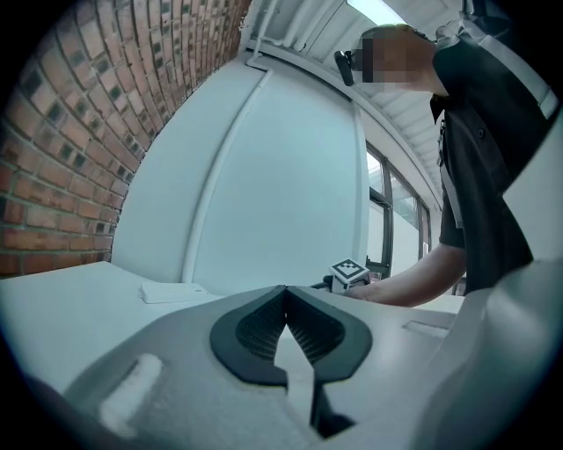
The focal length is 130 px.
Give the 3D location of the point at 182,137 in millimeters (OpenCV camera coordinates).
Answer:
(-498, -408, 502)

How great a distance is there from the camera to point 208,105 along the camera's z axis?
565 millimetres

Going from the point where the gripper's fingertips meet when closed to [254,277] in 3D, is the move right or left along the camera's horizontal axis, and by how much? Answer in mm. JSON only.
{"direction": "left", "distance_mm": 134}

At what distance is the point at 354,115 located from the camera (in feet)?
3.549

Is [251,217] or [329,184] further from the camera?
[329,184]

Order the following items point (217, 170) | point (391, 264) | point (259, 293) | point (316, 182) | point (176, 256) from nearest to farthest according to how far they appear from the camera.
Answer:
1. point (259, 293)
2. point (176, 256)
3. point (217, 170)
4. point (316, 182)
5. point (391, 264)

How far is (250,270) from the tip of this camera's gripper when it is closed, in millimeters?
494

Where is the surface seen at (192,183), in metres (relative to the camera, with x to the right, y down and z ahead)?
(-0.396, -0.159, 0.503)

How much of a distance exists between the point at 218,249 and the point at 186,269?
15.0 centimetres

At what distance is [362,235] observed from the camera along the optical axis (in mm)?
805

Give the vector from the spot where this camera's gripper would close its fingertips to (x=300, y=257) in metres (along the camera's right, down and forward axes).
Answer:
(0.077, 0.133, 0.537)

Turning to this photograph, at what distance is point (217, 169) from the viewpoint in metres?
0.536

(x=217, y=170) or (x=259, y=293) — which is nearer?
(x=259, y=293)

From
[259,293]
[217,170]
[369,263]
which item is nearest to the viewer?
[259,293]

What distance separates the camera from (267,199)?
0.625 meters

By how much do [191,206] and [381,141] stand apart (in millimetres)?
2276

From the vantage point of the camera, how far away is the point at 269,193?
63.2 centimetres

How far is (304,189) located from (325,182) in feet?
0.558

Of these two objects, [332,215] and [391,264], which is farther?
[391,264]

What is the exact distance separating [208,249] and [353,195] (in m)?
0.918

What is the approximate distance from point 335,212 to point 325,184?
0.181 m

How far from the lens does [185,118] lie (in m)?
0.512

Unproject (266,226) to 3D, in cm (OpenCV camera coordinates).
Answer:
(-7.5, 3.0, 60.6)

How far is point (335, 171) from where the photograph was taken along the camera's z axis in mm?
825

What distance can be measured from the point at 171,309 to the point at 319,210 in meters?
0.758

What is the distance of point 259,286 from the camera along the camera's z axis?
552 millimetres

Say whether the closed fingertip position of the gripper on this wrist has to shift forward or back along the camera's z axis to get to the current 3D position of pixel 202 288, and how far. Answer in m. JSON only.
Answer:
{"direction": "forward", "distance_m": 0.310}
